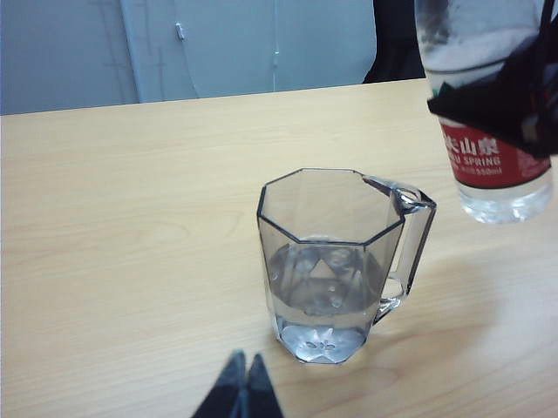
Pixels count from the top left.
Query: what sideways move puts the gripper in line with the bottle?
Result: 11.3 centimetres to the right
Query: How far should the end effector advance along its axis to be level with the bottle?
Result: 18.8 centimetres
Query: In the robot's wrist image, does the tool tip move up or down to aim at the bottle?
Result: up
